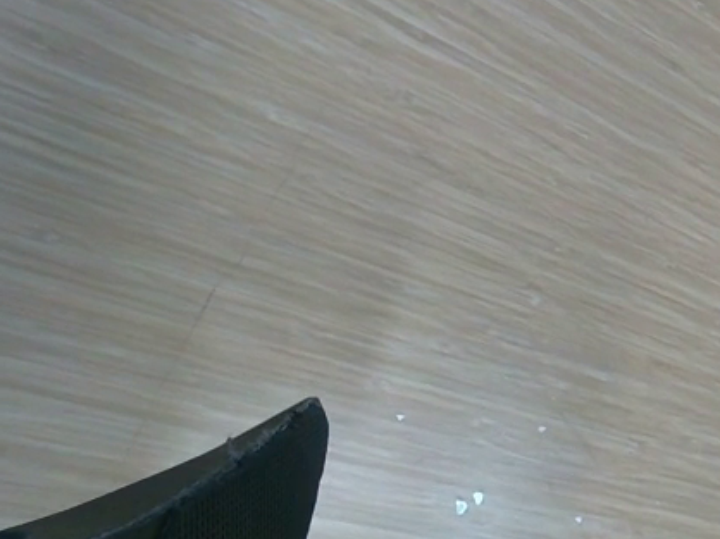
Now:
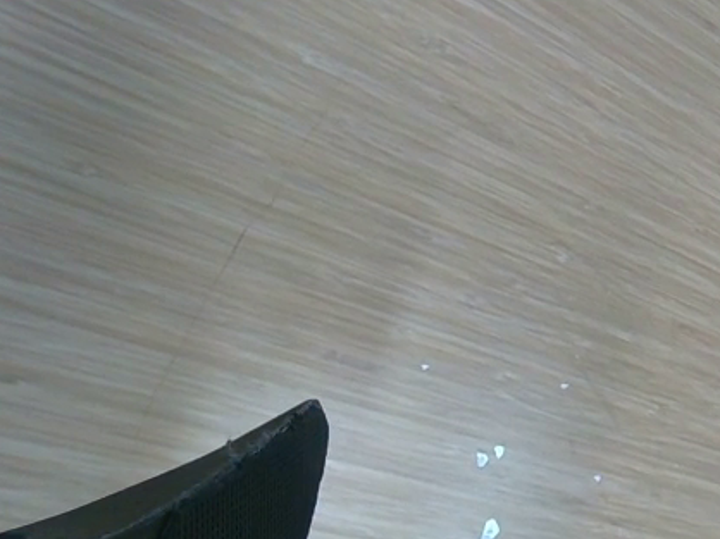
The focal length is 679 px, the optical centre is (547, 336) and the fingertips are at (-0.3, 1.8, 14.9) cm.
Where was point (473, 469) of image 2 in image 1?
[452, 517]
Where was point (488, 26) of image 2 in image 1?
[454, 76]
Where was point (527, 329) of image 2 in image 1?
[502, 374]
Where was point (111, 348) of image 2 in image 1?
[78, 415]
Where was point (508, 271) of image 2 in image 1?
[482, 317]
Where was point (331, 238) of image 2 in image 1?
[301, 293]
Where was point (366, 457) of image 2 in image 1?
[343, 511]
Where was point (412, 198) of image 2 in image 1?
[382, 249]
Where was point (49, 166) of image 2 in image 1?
[9, 234]
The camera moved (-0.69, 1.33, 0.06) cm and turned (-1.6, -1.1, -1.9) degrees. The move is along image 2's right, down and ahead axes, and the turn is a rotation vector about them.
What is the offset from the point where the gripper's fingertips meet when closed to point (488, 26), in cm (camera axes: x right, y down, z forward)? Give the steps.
Match in image 1: (454, 76)
Lens distortion: small
Corrected for the turn = (454, 76) rotated by (1.6, 1.1, 1.9) degrees = (475, 52)
Parallax in y = 52 - 26 = 26 px
Pixels from centre = 52 - 336 = -284 px
Depth = (focal length × move down - pixels from centre × move ahead) / parallax = (679 × 1.33 - (-284) × 0.06) / 26 = (903.07 - (-17.04)) / 26 = 920.11 / 26 = 35.4 cm
Right of the camera = (x - centre x) × depth / focal length = (488 - 547) × 35.4 / 679 = -3.1 cm
Down from the camera = (y - centre y) × depth / focal length = (26 - 336) × 35.4 / 679 = -16.2 cm
Offset = (right, down, depth) - fingertips = (-3.1, -16.2, 35.4) - (-0.3, 1.8, 14.9) = (-2.8, -18.0, 20.5) cm
Between the fingers? no
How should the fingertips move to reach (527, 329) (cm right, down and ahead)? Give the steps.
Match in image 1: (502, 374)
Lens distortion: small
Corrected for the turn = (502, 374) rotated by (1.6, 1.1, 1.9) degrees = (514, 354)
Parallax in y = 354 - 329 = 25 px
Pixels from centre = 354 - 336 = 18 px
Depth = (focal length × move down - pixels from centre × move ahead) / parallax = (679 × 1.33 - 18 × 0.06) / 25 = (903.07 - 1.08) / 25 = 901.99 / 25 = 36.1 cm
Right of the camera = (x - centre x) × depth / focal length = (527 - 547) × 36.1 / 679 = -1.1 cm
Down from the camera = (y - centre y) × depth / focal length = (329 - 336) × 36.1 / 679 = -0.4 cm
Offset = (right, down, depth) - fingertips = (-1.1, -0.4, 36.1) - (-0.3, 1.8, 14.9) = (-0.8, -2.2, 21.2) cm
Between the fingers? no
